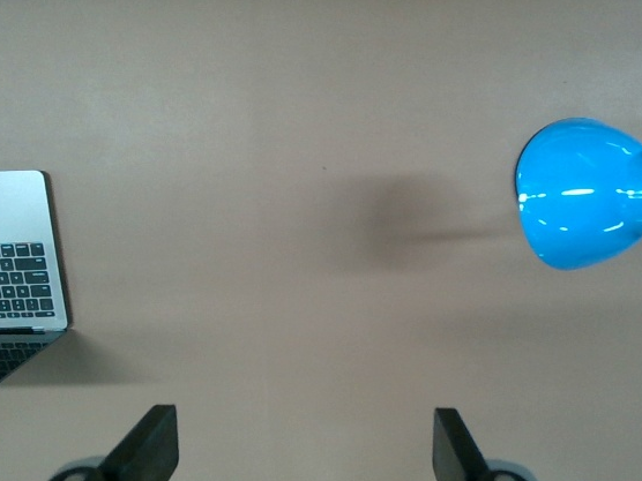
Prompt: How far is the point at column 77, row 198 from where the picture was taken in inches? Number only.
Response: 23.1

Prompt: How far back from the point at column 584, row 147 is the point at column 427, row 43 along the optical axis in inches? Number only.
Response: 8.7

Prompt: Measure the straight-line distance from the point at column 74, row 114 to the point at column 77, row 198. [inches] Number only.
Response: 4.1

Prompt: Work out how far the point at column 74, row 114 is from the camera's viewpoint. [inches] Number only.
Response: 22.4

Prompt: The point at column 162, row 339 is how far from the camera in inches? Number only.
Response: 24.1

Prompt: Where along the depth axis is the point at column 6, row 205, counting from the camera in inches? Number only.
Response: 22.9

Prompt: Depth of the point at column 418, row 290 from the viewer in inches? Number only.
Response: 23.1

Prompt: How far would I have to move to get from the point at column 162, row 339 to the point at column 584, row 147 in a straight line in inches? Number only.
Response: 21.4

